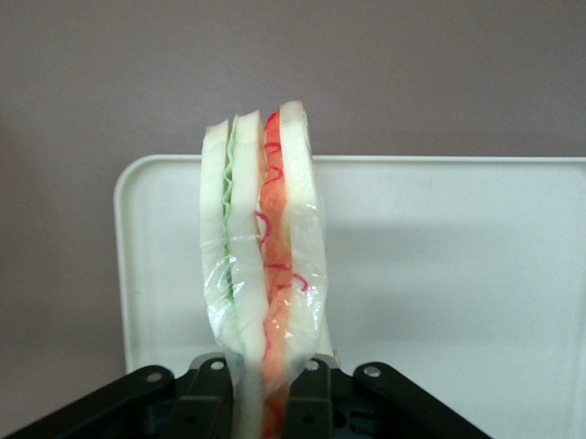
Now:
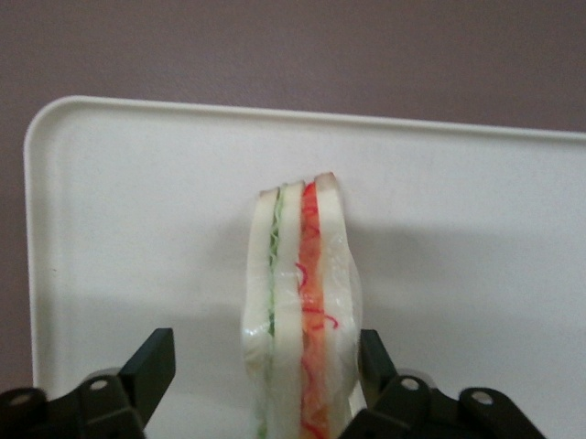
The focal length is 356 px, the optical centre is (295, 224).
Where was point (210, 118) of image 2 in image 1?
hidden
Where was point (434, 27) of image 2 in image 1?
[425, 85]
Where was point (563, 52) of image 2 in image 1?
[519, 98]
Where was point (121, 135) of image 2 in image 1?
[189, 182]
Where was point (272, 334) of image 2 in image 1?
moved
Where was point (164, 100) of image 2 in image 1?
hidden
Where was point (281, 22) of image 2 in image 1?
[309, 87]
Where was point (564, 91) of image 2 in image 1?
[523, 126]
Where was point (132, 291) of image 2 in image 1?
[203, 304]
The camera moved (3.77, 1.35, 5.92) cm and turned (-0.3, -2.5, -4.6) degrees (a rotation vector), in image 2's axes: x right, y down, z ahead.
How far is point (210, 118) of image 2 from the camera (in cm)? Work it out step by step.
Same point in image 1: hidden, so can't triangulate
Estimated depth ~ 20.5 cm
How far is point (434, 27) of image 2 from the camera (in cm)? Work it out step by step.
Same point in image 1: (425, 85)
Lens distortion: small
Without the rotation = (425, 85) rotated by (0.3, 2.5, 4.6) degrees = (454, 92)
Shift in y = 92 - 27 = 65 px
Pixels from centre = 92 - 224 = -132 px
Depth = (focal length * move down - pixels from centre * move ahead) / shift = (356 * 1.35 - (-132) * 5.92) / 65 = (480.6 - (-781.44)) / 65 = 1262.04 / 65 = 19.4 cm
